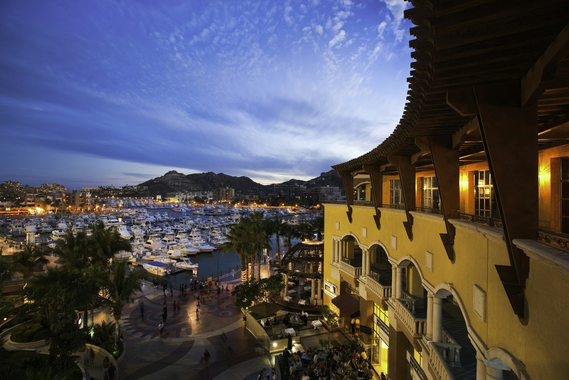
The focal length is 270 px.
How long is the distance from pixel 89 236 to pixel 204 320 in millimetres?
14521

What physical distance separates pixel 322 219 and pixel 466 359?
1149 inches

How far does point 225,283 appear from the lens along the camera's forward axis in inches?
1318

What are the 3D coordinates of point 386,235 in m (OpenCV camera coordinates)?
(5.58, 2.45, 14.83)

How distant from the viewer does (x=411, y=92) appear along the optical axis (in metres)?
6.08

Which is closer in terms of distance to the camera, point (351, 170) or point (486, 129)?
point (486, 129)

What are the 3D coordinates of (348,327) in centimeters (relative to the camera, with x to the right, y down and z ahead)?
(473, 1011, 1997)

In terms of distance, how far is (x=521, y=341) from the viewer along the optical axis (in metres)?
4.98

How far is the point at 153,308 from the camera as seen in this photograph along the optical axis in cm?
2505

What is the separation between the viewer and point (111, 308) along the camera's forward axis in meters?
21.6

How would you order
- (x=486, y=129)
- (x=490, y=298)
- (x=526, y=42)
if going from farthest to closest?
1. (x=490, y=298)
2. (x=486, y=129)
3. (x=526, y=42)

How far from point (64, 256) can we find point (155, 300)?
8.83m

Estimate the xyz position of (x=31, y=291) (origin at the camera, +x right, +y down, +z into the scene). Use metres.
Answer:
(-15.37, 6.13, 16.55)

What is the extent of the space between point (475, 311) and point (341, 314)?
593 inches

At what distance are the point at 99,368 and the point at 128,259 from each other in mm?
6826

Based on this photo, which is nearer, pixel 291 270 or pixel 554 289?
pixel 554 289

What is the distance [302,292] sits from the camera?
2841 cm

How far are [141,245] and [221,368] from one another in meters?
51.5

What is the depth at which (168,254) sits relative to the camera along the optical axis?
4988 centimetres

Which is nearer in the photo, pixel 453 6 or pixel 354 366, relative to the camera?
pixel 453 6

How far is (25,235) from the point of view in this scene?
7869 centimetres

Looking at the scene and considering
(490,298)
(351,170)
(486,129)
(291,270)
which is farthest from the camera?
(291,270)

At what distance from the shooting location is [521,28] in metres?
3.71
